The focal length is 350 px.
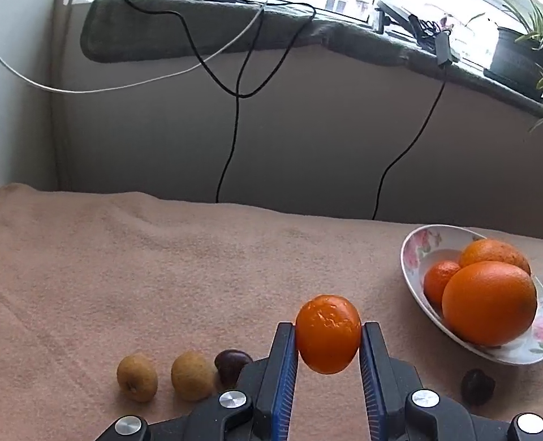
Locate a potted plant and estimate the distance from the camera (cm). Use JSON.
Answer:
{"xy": [522, 55], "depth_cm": 46.0}

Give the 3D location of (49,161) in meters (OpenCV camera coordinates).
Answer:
(-0.331, -0.089, 0.432)

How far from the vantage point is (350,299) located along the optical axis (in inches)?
10.83

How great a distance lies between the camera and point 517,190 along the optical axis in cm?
55.9

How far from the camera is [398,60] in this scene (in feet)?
1.339

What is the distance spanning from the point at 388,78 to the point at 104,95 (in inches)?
14.95

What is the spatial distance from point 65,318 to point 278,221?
21.7cm

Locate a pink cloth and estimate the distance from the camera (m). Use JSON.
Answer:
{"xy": [110, 275], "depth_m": 0.253}

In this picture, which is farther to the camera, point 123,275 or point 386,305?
point 386,305

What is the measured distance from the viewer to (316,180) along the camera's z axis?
1.633ft

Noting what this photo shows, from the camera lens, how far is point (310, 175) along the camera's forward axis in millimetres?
493

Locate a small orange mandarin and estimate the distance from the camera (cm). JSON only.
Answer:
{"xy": [328, 333], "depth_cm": 10.7}

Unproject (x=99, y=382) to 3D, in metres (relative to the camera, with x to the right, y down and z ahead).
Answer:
(-0.112, 0.097, 0.182)

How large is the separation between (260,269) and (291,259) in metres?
0.032

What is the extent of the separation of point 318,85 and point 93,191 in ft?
1.178

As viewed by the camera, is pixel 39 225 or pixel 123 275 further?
pixel 39 225

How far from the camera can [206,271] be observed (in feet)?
0.904

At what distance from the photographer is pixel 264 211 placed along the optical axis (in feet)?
1.180

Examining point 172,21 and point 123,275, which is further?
point 172,21

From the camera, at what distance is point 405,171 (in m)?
0.506
